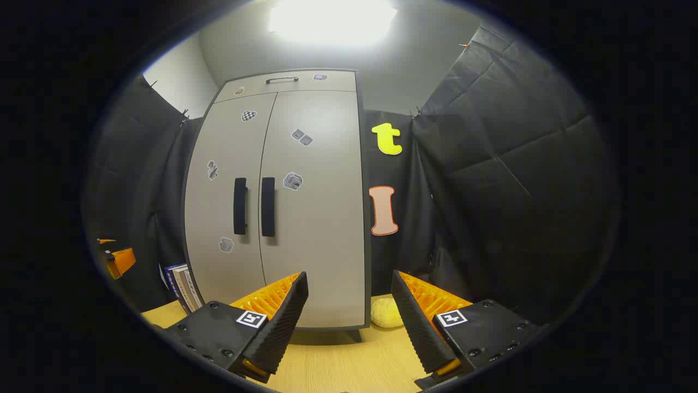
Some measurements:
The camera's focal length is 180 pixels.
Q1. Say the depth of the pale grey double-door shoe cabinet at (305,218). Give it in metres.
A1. about 0.384 meters

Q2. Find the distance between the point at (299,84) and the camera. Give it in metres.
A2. about 0.432 meters

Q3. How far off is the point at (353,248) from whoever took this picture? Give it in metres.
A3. about 0.393 meters

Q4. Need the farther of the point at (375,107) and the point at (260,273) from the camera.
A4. the point at (375,107)

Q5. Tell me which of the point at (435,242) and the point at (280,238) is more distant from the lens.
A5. the point at (435,242)

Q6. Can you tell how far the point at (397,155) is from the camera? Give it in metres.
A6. about 1.123 meters

